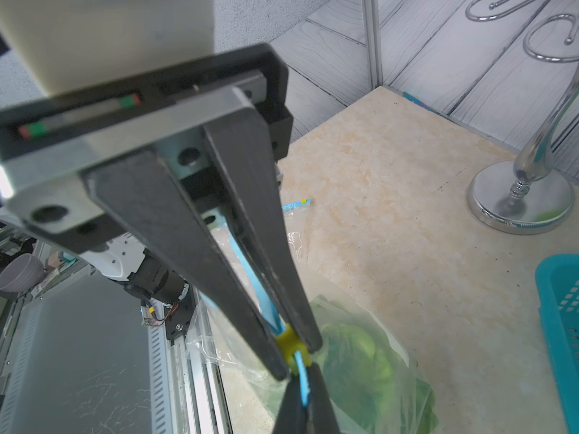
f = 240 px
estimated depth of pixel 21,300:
0.757m
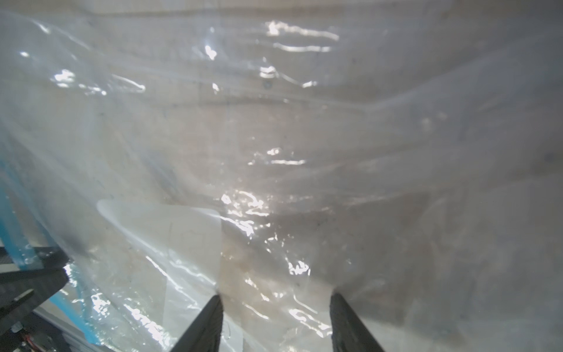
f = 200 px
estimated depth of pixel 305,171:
0.072m
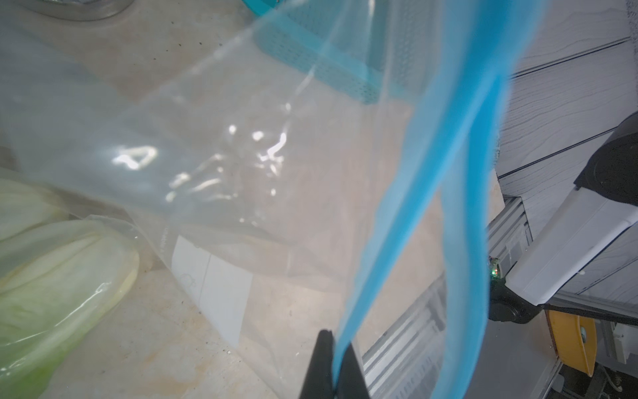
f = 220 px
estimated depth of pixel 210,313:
0.278m
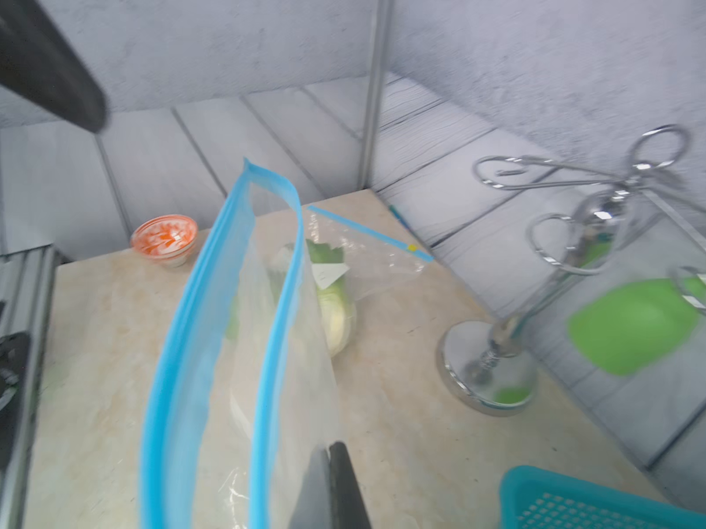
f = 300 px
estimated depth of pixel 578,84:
0.392m
